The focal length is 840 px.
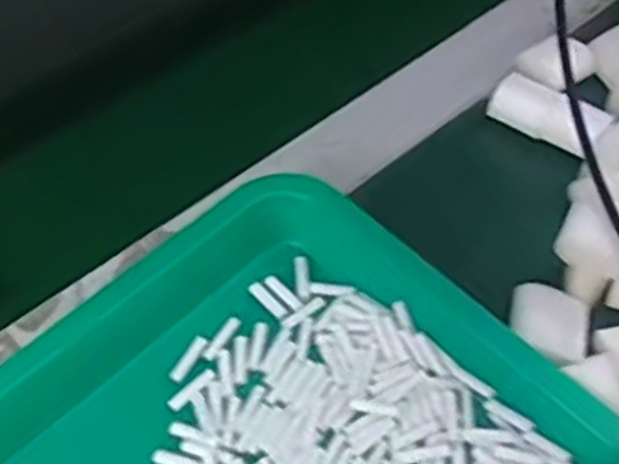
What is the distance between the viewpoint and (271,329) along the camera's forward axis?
16.16 inches

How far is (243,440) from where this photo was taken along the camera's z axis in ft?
1.245

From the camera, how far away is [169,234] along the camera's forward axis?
45.2 centimetres

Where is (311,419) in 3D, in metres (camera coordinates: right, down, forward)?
(0.002, 0.083, 0.382)

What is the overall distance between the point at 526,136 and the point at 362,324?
0.157 metres

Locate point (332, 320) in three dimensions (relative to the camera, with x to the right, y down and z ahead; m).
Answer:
(0.012, 0.042, 0.409)

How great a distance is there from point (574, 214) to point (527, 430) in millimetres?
101

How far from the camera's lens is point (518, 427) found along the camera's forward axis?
0.371 metres

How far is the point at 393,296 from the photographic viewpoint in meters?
0.404

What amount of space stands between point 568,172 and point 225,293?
0.656 ft

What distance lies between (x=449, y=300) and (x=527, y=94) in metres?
0.149

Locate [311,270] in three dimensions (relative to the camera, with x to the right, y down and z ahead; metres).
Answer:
(0.002, 0.019, 0.426)

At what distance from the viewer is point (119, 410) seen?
15.42 inches

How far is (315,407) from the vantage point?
0.385m

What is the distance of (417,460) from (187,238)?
157 millimetres

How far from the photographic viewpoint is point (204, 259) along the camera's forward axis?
0.427 meters

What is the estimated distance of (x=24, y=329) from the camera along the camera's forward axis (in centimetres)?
42.3

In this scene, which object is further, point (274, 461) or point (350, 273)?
point (350, 273)

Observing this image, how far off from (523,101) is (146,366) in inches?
9.69
